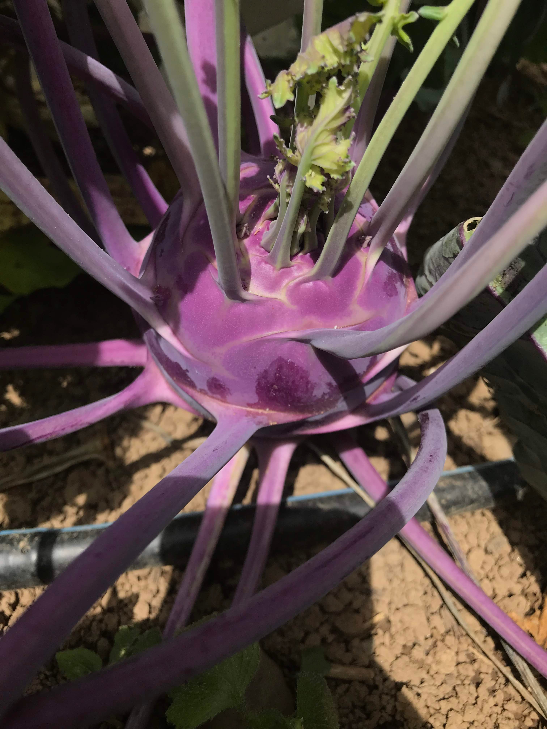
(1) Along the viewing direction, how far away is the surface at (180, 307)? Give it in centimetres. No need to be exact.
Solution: About 23 centimetres.
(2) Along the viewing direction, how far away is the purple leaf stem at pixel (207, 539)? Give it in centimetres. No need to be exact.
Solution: About 27 centimetres.
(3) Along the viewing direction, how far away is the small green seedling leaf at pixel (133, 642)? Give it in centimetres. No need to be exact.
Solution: About 28 centimetres.
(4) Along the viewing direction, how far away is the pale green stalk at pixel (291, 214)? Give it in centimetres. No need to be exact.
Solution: About 20 centimetres.
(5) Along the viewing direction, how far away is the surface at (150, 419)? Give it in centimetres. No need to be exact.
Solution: About 33 centimetres.
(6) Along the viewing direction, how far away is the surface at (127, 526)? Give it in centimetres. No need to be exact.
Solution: About 18 centimetres.
